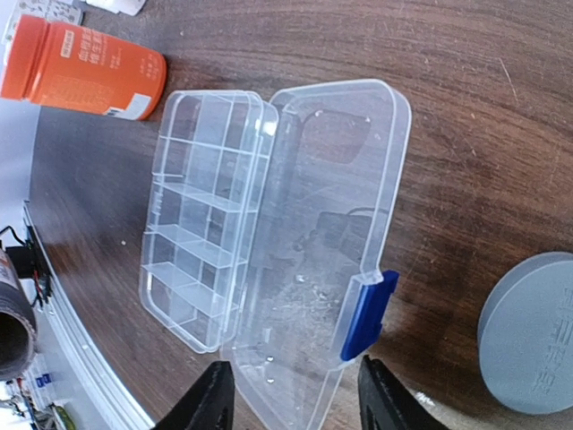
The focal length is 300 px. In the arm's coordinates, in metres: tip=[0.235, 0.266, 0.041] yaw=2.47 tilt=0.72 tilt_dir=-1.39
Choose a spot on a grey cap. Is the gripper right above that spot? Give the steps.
Grey cap: pixel (533, 332)
Where the gripper would land: (334, 346)
Offset right in the image ~ 0.073 m
Offset up in the image ~ 0.018 m
Image right, in the arm's axes = (cos(yaw), sin(yaw)) = (cos(2.47), sin(2.47)) = (-0.783, 0.622)
Image up, in the arm's axes = (-sin(yaw), cos(yaw)) = (-0.622, -0.783)
Move = offset right * image right + offset up * image up = 0.073 * (-0.783, 0.622) + 0.018 * (-0.622, -0.783) = (-0.068, 0.031) m
Goal = tip + move = (0.235, 0.266) + (-0.068, 0.031) = (0.167, 0.297) m
Length of the move = sqrt((-0.068)**2 + 0.031**2) = 0.075 m
Lined up (within 0.02 m)? 0.075 >= 0.02, so no
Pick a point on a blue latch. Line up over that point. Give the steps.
Blue latch: pixel (367, 313)
Where the gripper would land: (334, 346)
Offset right in the image ~ 0.026 m
Offset up in the image ~ 0.027 m
Image right, in the arm's axes = (cos(yaw), sin(yaw)) = (cos(2.47), sin(2.47)) = (-0.783, 0.622)
Image up, in the arm's axes = (-sin(yaw), cos(yaw)) = (-0.622, -0.783)
Move = offset right * image right + offset up * image up = 0.026 * (-0.783, 0.622) + 0.027 * (-0.622, -0.783) = (-0.037, -0.005) m
Goal = tip + move = (0.235, 0.266) + (-0.037, -0.005) = (0.198, 0.261) m
Length of the move = sqrt((-0.037)**2 + (-0.005)**2) = 0.037 m
Lined up before the move (within 0.02 m)? 0.037 >= 0.02, so no
